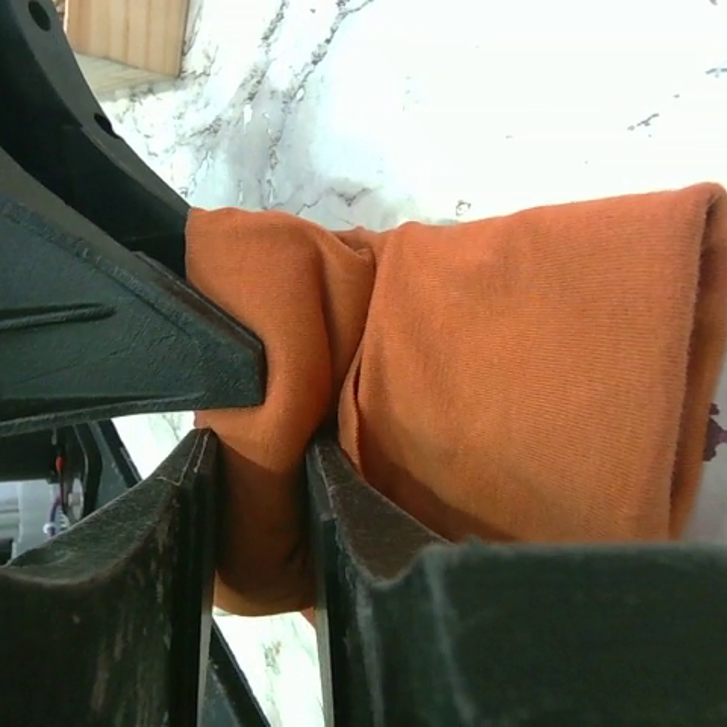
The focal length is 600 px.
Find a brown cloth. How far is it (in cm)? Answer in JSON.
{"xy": [517, 367], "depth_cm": 9.5}
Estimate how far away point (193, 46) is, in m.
0.250
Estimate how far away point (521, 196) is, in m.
0.105
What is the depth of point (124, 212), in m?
0.157
